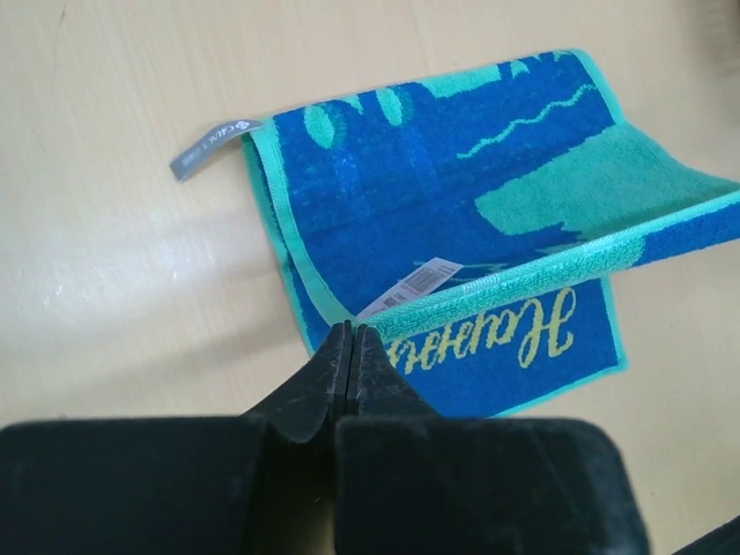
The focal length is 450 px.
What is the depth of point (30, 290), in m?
0.251
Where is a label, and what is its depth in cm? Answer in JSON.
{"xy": [186, 164], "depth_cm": 27.4}
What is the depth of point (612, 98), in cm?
35.7
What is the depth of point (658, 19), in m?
0.383
